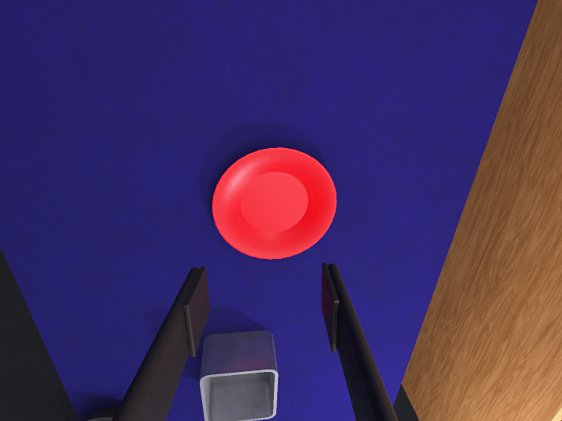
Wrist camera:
Please report the distance between the lens and the plate at (x=274, y=203). Use mm. Return JSON.
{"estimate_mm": 399}
How far is the plate at (x=274, y=203) located from the bin at (x=239, y=389)? Use mm. Return JSON.
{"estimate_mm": 358}
What's the as-the-crow-flies distance from the spot at pixel (x=284, y=350) to the spot at pixel (x=236, y=387)? Use mm. Return JSON.
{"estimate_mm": 109}
Camera-to-bin at (x=239, y=389) range? Use mm. Return JSON.
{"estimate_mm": 543}
Could you check which is nearer to the camera, the spot at pixel (x=294, y=243) or the spot at pixel (x=236, y=387)? Return JSON.
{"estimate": "spot at pixel (x=294, y=243)"}
Find the depth of the spot at pixel (x=419, y=143). Use mm. Return JSON.
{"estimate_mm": 390}
does the spot at pixel (x=284, y=350) sit further than 300 millimeters away from the lens
Return JSON.
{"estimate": true}
Determine whether the spot at pixel (x=110, y=125) is located at a distance greater than 170 millimeters from the camera. Return JSON.
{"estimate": true}
